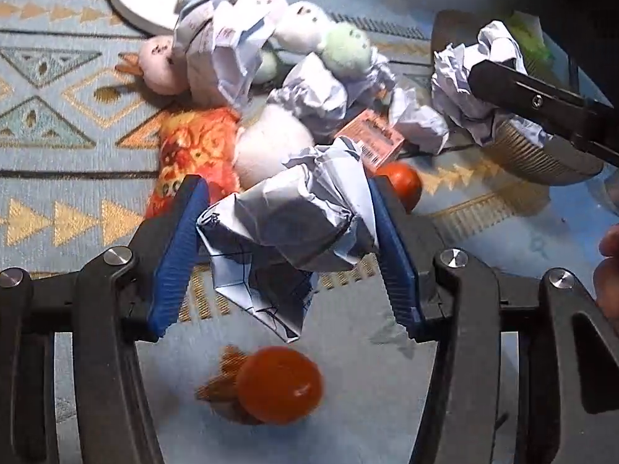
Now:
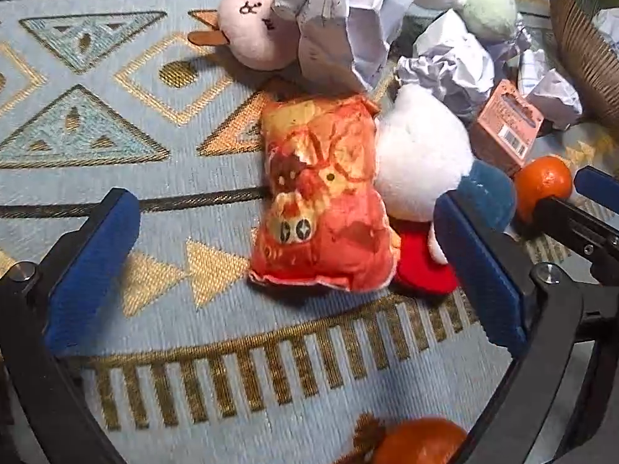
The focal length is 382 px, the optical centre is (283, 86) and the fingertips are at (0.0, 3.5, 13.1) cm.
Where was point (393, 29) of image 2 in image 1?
[253, 63]
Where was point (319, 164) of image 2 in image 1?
[191, 146]
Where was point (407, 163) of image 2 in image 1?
[259, 154]
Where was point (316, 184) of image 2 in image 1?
[187, 159]
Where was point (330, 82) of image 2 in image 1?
[209, 102]
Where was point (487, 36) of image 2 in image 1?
[342, 72]
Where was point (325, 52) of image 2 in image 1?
[203, 79]
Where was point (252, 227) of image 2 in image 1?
[148, 196]
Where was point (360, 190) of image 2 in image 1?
[218, 164]
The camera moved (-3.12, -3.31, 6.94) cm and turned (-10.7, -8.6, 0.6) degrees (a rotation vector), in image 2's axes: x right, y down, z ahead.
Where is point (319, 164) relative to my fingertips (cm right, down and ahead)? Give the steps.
Match in image 1: (191, 146)
Lens distortion: small
Without the rotation = (191, 146) rotated by (10.7, 8.6, -0.6) degrees = (251, 74)
Disparity in y = 74 − 164 = -90 px
Pixels from centre = 74 − 86 = -12 px
Depth = (focal length × move down − pixels from centre × move ahead) / disparity = (382 × (-3.31) − (-12) × 6.94) / (-90) = (-1264.42 − (-83.28)) / (-90) = -1181.14 / (-90) = 13.1 cm
Right of the camera = (x − centre x) × depth / focal length = (319 − 283) × 13.1 / 382 = 1.2 cm
Down from the camera = (y − centre y) × depth / focal length = (164 − 86) × 13.1 / 382 = 2.7 cm
From the fingertips = (right, down, depth) − fingertips = (1.2, 2.7, 13.1) − (0.0, 3.5, 13.1) = (1.2, -0.8, 0.0) cm
If I closed now, would that point be between the fingertips? yes
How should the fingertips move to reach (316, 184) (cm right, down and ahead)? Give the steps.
Match in image 1: (187, 159)
Lens distortion: small
Without the rotation = (187, 159) rotated by (10.7, 8.6, -0.6) degrees = (248, 86)
Disparity in y = 86 − 184 = -98 px
Pixels from centre = 86 − 86 = 0 px
Depth = (focal length × move down − pixels from centre × move ahead) / disparity = (382 × (-3.31) − 0 × 6.94) / (-98) = (-1264.42 − 0) / (-98) = -1264.42 / (-98) = 12.9 cm
Right of the camera = (x − centre x) × depth / focal length = (316 − 283) × 12.9 / 382 = 1.1 cm
Down from the camera = (y − centre y) × depth / focal length = (184 − 86) × 12.9 / 382 = 3.3 cm
From the fingertips = (right, down, depth) − fingertips = (1.1, 3.3, 12.9) − (0.0, 3.5, 13.1) = (1.1, -0.2, -0.2) cm
If I closed now, would that point be between the fingertips? yes
